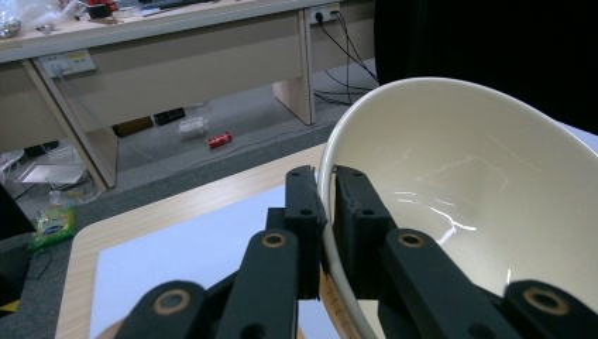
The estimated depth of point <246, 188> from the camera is 0.48 metres.
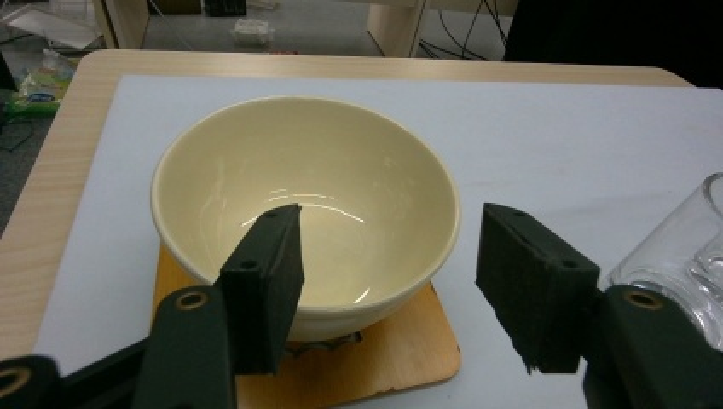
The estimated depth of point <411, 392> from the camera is 0.17 metres.
